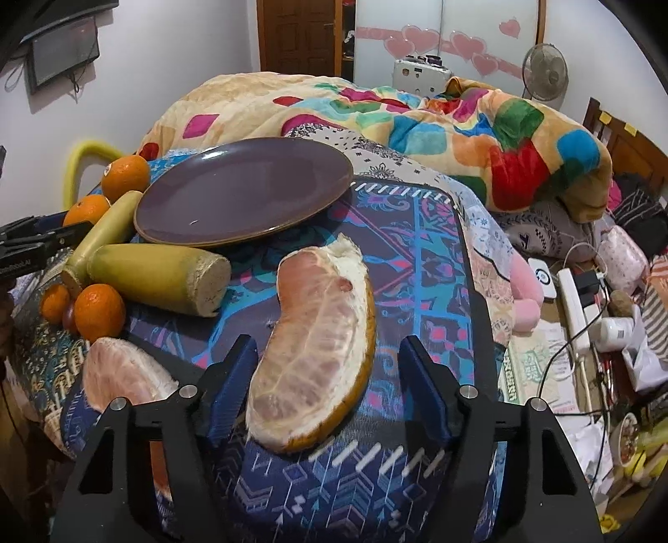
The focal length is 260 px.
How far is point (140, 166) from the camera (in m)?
0.22
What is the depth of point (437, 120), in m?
0.48
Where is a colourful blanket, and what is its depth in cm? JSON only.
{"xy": [418, 121], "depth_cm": 47.0}
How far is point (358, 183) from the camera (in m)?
0.23
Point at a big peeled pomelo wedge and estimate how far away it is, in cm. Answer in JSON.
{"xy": [317, 351], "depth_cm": 9.7}
